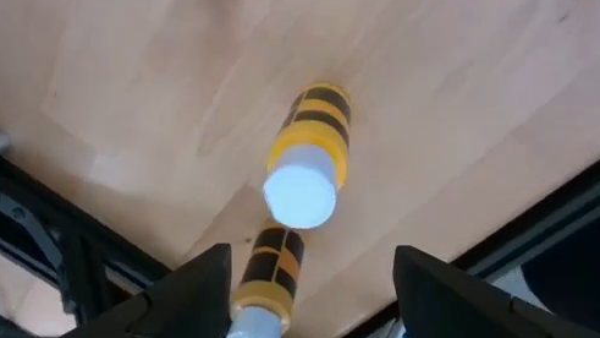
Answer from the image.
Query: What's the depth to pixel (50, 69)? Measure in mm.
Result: 242
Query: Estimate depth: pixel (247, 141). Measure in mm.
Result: 248
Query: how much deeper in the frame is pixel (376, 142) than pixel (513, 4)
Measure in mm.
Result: 39
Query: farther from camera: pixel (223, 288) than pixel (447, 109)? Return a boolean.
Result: False
